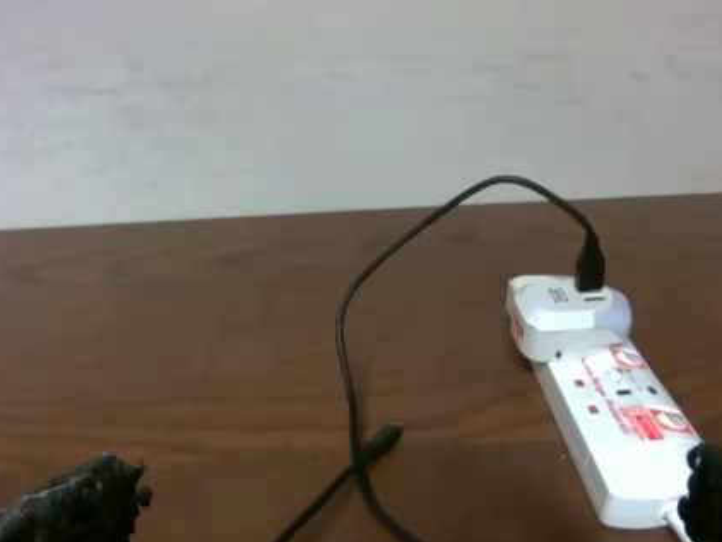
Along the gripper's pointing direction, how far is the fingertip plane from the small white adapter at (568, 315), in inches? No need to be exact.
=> 9 in
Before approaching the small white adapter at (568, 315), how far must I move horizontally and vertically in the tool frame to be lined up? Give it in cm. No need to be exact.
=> right 10 cm; down 7 cm
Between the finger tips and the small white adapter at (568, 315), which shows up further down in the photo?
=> the finger tips
